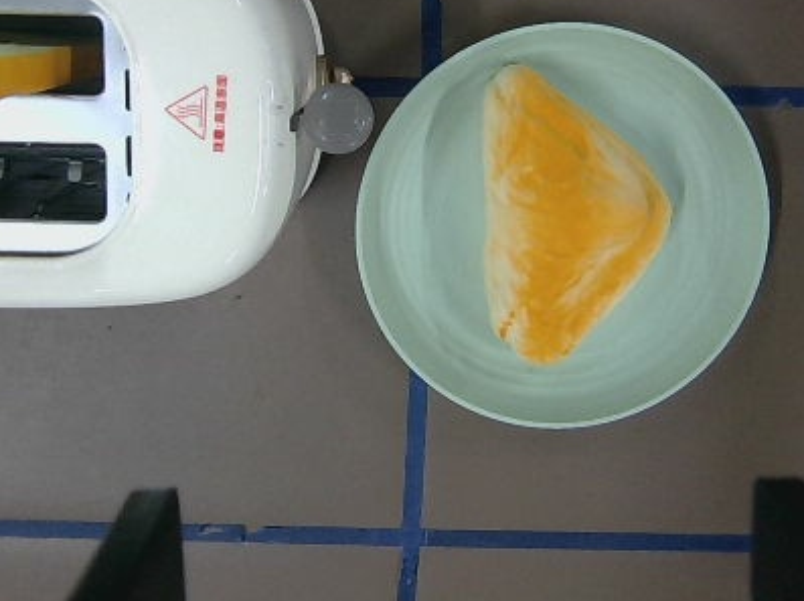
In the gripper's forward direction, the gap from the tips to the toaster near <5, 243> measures 0.15 metres.
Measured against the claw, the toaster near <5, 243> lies left.
